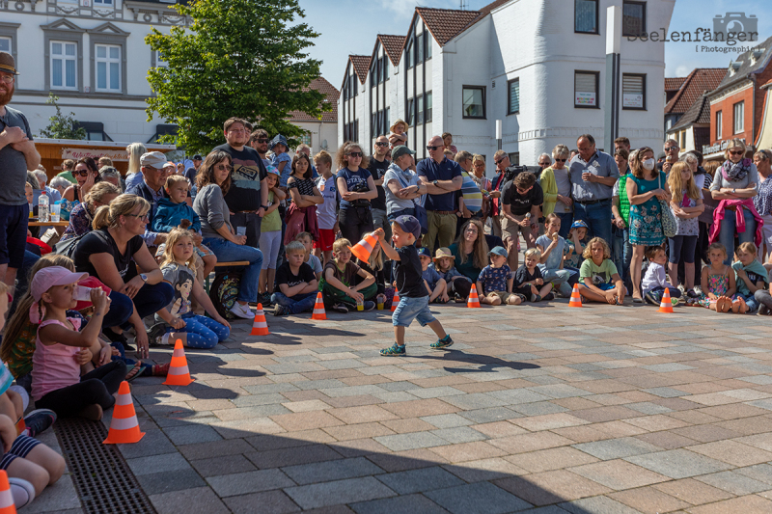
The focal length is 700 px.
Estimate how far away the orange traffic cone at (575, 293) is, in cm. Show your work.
Endpoints: (577, 283), (575, 307)
Real size ≈ 35.4 cm
Apparent size = √((577 − 575)² + (307 − 283)²) = 24 px
Distance = focal length × real size ÷ apparent size = 700 × 35.4 ÷ 24 = 1032.5 cm
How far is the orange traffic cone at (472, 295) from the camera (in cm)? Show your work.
Endpoints: (471, 283), (474, 308)
Real size ≈ 35.9 cm
Apparent size = √((474 − 471)² + (308 − 283)²) = 25 px
Distance = focal length × real size ÷ apparent size = 700 × 35.9 ÷ 25 = 1005.2 cm
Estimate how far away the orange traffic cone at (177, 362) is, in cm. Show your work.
Endpoints: (180, 339), (166, 384)
Real size ≈ 37.3 cm
Apparent size = √((180 − 166)² + (384 − 339)²) = 47 px
Distance = focal length × real size ÷ apparent size = 700 × 37.3 ÷ 47 = 555.5 cm
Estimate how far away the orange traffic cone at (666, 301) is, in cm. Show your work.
Endpoints: (665, 287), (665, 312)
Real size ≈ 34.5 cm
Apparent size = 312 − 287 = 25 px
Distance = focal length × real size ÷ apparent size = 700 × 34.5 ÷ 25 = 966.0 cm
